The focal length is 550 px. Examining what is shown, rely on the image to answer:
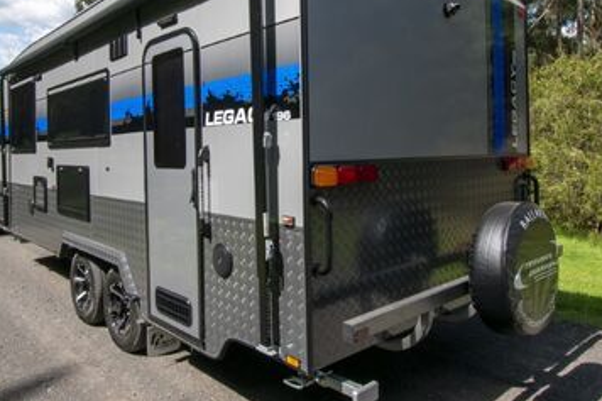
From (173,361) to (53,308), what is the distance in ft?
6.80

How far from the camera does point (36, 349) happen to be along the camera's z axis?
477 cm

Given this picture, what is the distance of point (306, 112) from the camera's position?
2786 millimetres

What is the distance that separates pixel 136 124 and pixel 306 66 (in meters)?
1.84

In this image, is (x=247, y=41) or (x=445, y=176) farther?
(x=445, y=176)

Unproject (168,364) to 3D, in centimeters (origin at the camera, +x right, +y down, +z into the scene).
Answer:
(-105, 127, 442)

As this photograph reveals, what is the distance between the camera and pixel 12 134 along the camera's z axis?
6848 millimetres

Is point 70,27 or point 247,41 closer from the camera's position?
point 247,41

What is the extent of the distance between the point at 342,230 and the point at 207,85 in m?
1.22

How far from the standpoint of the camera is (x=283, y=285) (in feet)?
9.86

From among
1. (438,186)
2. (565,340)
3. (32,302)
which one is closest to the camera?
(438,186)

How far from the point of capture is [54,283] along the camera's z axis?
6.77 metres

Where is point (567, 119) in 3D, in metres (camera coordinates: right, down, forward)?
(4.19, -1.31, 8.91)

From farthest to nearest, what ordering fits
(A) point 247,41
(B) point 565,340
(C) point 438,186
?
(B) point 565,340
(C) point 438,186
(A) point 247,41

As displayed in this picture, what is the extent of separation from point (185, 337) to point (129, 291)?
79 cm

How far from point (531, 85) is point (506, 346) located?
7291mm

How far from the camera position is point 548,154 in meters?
8.99

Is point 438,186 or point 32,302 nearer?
point 438,186

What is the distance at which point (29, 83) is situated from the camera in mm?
6203

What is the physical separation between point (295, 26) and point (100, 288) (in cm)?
325

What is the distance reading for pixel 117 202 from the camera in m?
4.46

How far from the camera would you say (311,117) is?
282 cm

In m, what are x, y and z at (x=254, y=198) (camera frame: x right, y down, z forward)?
(-0.26, -0.02, 3.06)
